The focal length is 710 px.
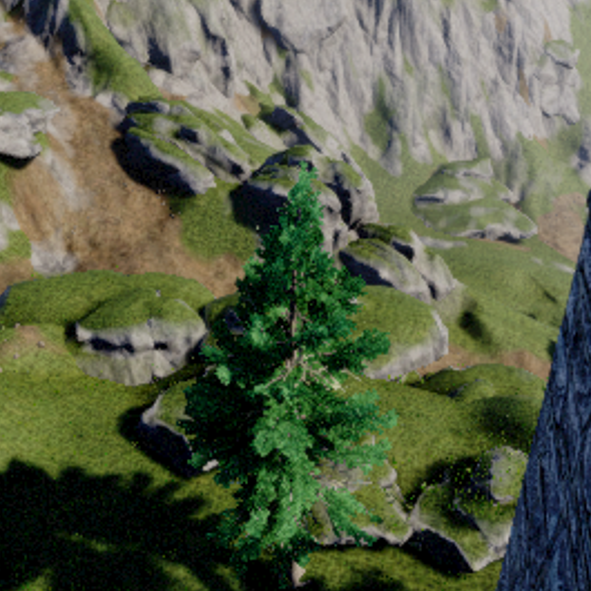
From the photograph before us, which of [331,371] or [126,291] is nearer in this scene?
[331,371]

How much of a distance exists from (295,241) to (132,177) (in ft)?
101

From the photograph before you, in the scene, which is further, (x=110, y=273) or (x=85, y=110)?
(x=85, y=110)

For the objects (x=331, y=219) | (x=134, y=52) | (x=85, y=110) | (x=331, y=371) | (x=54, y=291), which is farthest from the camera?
(x=134, y=52)

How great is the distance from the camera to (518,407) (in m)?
27.3

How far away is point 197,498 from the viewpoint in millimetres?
23536

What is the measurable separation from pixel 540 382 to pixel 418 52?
52973mm

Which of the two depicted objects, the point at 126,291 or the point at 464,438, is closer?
the point at 464,438

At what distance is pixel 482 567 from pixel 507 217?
175 ft

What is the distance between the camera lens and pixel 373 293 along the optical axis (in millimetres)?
32272

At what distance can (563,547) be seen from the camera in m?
5.38

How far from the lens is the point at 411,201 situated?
72.3m

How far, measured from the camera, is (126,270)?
1522 inches

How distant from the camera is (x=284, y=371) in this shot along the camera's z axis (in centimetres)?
1572

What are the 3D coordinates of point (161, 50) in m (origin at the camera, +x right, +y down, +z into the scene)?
(-11.41, -21.03, 58.18)

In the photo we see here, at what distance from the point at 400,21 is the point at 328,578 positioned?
64930 mm

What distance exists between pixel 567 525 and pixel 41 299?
89.4 ft

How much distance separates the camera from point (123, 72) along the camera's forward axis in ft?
153

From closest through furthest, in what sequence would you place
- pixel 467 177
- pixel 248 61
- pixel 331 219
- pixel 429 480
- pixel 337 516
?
1. pixel 337 516
2. pixel 429 480
3. pixel 331 219
4. pixel 248 61
5. pixel 467 177

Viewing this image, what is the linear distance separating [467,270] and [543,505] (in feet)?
190

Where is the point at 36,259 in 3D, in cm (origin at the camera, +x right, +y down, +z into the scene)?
(-1427, -205, 3796)

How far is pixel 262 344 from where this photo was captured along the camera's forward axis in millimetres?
15282

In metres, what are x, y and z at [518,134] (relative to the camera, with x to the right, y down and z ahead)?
(23.65, -17.61, 78.27)
